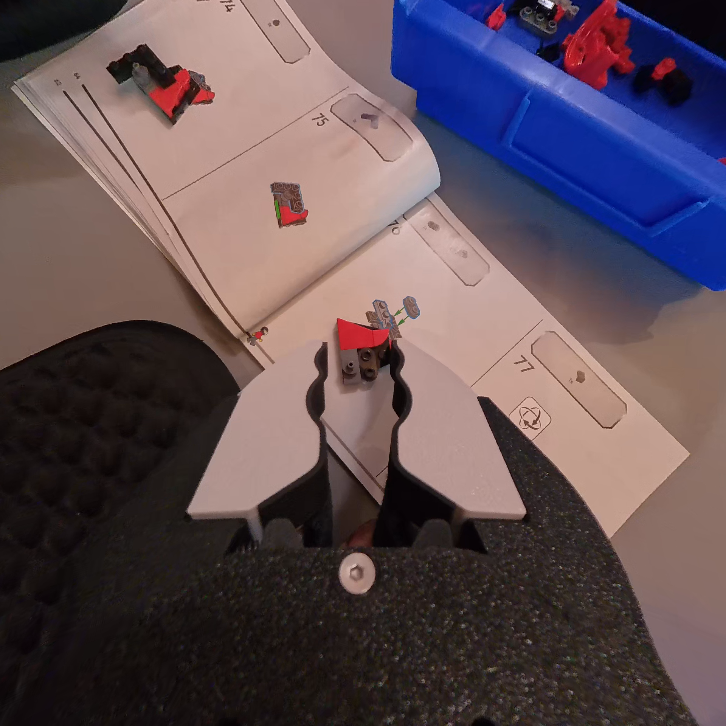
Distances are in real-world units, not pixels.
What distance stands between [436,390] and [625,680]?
2.57 inches

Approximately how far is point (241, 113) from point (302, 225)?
82mm

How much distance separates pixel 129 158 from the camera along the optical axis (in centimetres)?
16.0

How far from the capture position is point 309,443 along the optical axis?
0.254 ft

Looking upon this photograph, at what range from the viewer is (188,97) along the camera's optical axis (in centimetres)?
16.5

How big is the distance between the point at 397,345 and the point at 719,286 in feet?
0.565

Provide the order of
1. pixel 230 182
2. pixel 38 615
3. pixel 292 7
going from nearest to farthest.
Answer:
pixel 38 615 < pixel 230 182 < pixel 292 7

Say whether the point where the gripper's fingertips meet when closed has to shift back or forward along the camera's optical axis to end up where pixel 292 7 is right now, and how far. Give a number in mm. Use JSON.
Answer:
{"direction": "forward", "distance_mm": 35}

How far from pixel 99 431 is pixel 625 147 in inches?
9.22

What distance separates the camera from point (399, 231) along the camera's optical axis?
161 millimetres

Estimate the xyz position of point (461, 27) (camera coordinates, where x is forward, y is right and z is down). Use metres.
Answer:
(0.119, 0.038, -0.131)

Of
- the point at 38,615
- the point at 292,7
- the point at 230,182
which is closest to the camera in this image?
the point at 38,615

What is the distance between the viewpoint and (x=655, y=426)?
151 millimetres

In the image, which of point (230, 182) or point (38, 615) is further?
point (230, 182)

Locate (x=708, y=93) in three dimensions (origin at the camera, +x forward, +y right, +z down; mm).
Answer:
(175, 199, -155)

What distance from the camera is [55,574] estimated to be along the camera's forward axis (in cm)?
11.6

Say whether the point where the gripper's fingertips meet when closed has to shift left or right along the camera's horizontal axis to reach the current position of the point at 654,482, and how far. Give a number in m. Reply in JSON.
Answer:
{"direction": "right", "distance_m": 0.142}

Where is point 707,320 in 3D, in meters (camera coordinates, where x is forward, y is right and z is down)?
(0.160, 0.181, -0.023)

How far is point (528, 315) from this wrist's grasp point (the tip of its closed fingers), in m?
0.089

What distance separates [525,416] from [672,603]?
0.104m

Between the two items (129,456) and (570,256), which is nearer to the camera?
(129,456)

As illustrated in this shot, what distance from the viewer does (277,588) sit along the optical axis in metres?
0.048

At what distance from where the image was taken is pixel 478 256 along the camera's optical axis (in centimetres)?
16.1

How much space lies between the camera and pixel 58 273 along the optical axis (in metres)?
0.151

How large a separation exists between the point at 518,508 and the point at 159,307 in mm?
170

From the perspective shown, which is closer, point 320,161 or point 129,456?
point 129,456

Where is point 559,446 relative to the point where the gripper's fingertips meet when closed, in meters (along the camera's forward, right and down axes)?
(0.004, 0.097, 0.050)
